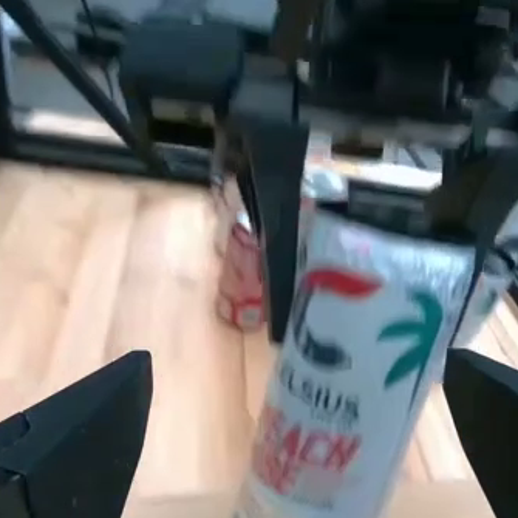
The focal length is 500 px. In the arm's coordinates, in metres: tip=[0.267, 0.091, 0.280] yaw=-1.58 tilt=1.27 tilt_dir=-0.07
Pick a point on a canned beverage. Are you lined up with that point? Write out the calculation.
Canned beverage: at (382, 283)
Going straight down, the gripper lands: below the picture
Error right in the picture ≈ 0.028 m
Error up in the picture ≈ 0.041 m
Picture right, in the arm's axes = (cos(yaw), sin(yaw)) = (cos(-1.58), sin(-1.58)) = (-0.009, -1.000)
Picture up, in the arm's axes = (-sin(yaw), cos(yaw)) = (1.000, -0.009)
Move = error right × picture right + error up × picture up = 0.028 × (-0.009, -1.000) + 0.041 × (1.000, -0.009) = (0.041, -0.028) m
Target = tip + move = (0.267, 0.091) + (0.041, -0.028) = (0.308, 0.063) m
Distance to move = √(0.041² + (-0.028)²) = 0.050 m
Lined up (within 0.02 m)? 0.050 ≥ 0.02, so no
